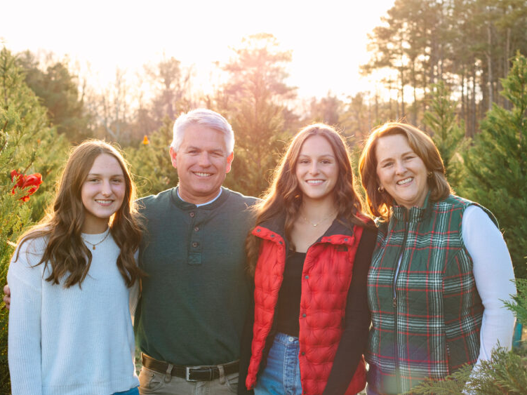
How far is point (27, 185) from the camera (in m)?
3.885
